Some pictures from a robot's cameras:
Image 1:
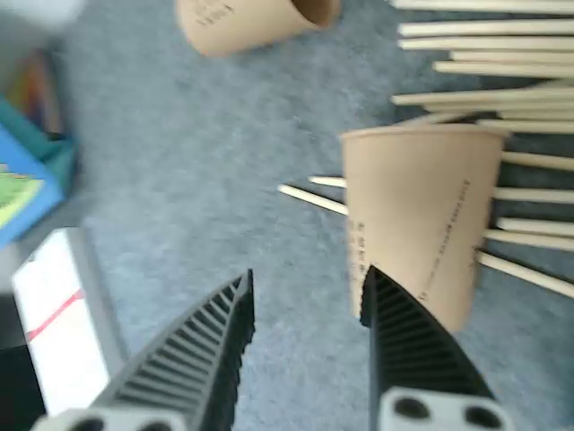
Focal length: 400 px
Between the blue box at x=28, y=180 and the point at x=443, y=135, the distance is 15.0 inches.
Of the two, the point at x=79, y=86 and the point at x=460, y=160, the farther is the point at x=79, y=86.
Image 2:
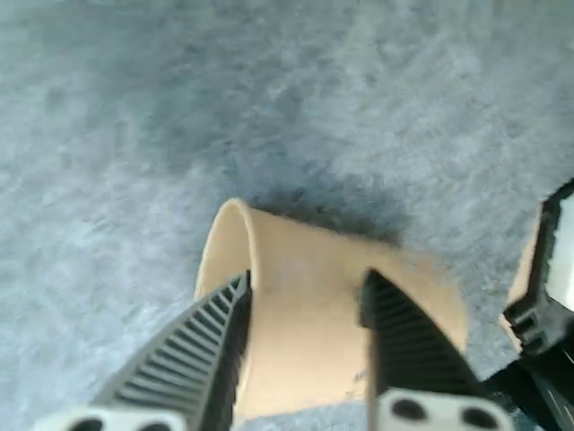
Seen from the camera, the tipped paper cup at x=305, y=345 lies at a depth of 5.0 inches.
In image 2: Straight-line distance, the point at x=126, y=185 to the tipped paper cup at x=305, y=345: 3.5 inches.
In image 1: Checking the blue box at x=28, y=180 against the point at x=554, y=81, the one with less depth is the point at x=554, y=81.
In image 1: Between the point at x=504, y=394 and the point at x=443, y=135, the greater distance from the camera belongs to the point at x=504, y=394.
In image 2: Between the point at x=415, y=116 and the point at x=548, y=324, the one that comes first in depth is the point at x=415, y=116.
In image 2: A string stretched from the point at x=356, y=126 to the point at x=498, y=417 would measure 4.5 inches.
